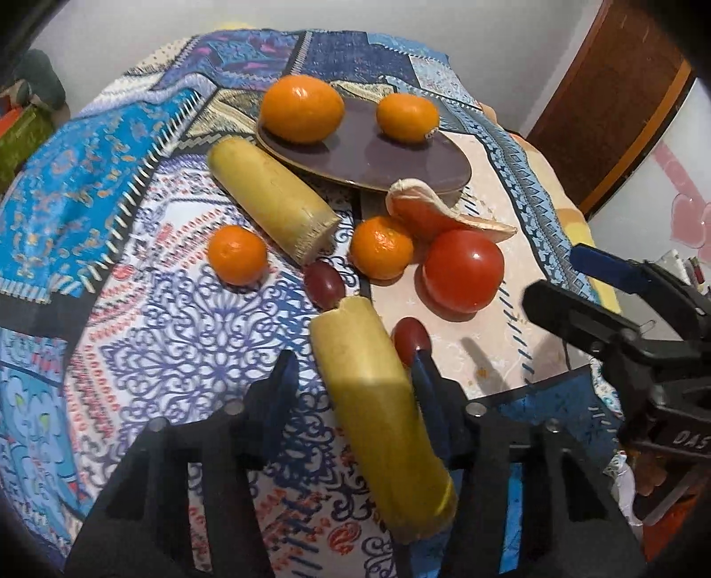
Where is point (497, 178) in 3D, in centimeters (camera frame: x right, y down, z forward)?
(15.5, -11.8, 25.4)

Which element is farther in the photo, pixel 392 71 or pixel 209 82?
pixel 392 71

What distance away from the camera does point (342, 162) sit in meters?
0.200

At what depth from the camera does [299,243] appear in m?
0.139

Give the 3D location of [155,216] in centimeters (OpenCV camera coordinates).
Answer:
(-14.0, -4.9, 14.8)

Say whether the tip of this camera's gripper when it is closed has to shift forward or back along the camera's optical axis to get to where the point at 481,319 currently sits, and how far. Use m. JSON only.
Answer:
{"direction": "forward", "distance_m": 0.029}

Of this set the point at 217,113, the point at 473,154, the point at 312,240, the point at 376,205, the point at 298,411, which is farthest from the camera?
the point at 473,154

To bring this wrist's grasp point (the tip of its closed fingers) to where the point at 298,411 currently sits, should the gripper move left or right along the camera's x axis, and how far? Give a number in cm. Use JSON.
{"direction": "left", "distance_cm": 2.5}

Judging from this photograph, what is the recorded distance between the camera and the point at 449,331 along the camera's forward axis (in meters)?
0.151

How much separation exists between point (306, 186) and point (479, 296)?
11.4 cm

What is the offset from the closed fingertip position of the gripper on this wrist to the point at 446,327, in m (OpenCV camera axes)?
(0.053, -0.011, 0.021)

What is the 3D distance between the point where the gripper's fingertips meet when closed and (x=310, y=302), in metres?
0.038

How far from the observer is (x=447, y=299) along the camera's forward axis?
0.143m

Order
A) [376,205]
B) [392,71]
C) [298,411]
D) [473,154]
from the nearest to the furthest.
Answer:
[298,411], [376,205], [473,154], [392,71]

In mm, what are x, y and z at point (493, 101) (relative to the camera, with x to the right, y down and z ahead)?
(953, -1289, 1402)

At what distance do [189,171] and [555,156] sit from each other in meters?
2.203

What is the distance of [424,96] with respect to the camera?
1.120 feet

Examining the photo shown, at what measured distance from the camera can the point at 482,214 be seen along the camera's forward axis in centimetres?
21.7

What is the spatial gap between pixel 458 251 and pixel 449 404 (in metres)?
0.083

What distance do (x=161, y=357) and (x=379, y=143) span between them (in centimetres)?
24.1

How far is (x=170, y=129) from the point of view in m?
0.181

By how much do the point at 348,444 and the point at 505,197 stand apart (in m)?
0.263

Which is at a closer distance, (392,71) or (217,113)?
(217,113)

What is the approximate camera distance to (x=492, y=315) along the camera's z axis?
0.536ft

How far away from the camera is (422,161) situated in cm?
22.9

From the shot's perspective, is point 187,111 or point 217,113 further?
point 217,113

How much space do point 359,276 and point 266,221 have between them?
0.062 m
